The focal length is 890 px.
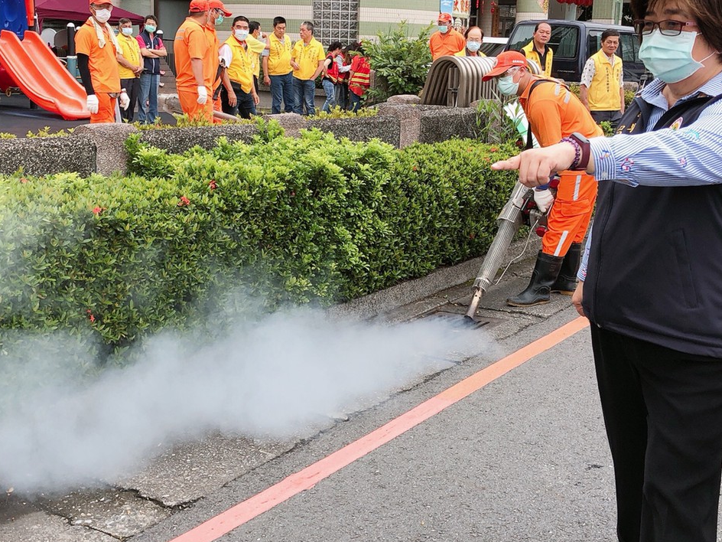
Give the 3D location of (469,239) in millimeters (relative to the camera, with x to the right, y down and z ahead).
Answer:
(852, -250, 6960)

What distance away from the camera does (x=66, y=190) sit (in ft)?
14.0

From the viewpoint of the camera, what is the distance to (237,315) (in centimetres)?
489

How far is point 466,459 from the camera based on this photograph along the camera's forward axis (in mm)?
3939

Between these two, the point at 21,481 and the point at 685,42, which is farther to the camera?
the point at 21,481

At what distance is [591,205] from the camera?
6.29 meters

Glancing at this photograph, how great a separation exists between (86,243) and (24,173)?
0.90 m

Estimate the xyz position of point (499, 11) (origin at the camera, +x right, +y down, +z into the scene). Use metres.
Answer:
(5.02, -9.45, 32.07)

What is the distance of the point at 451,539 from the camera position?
3.29 metres

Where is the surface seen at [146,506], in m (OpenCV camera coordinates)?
(-0.84, 0.92, 3.49)

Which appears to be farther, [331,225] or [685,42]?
[331,225]

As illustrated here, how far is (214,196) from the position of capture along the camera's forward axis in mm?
4624

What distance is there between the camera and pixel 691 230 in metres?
2.29

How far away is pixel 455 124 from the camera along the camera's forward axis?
321 inches

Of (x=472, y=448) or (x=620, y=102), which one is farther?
(x=620, y=102)

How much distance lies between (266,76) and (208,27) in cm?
535

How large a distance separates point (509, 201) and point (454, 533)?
326 cm

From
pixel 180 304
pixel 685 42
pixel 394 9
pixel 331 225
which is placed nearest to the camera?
pixel 685 42

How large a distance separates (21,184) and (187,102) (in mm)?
6164

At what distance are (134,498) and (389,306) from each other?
2944 mm

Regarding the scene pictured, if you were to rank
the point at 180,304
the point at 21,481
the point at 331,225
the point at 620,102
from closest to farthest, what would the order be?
the point at 21,481, the point at 180,304, the point at 331,225, the point at 620,102

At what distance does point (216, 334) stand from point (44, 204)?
130cm

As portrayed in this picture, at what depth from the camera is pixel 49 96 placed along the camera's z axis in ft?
47.8
